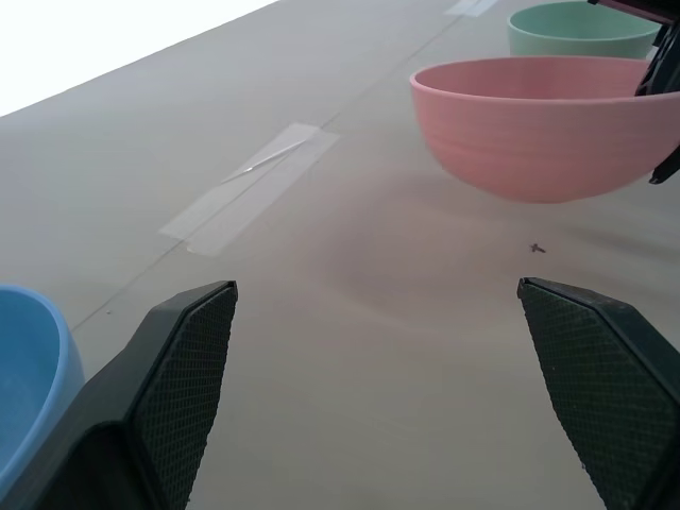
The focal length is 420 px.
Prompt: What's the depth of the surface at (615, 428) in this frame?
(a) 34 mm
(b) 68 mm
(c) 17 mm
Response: (b)

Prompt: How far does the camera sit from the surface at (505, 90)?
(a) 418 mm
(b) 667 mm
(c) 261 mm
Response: (c)

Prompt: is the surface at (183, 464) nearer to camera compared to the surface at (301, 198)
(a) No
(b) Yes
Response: (b)

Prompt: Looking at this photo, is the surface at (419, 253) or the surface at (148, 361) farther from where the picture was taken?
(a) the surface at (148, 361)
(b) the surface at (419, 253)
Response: (b)

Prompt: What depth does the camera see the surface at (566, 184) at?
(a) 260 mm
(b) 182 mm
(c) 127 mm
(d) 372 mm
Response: (b)

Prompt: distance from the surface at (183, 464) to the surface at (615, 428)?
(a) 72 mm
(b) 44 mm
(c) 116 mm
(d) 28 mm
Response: (a)

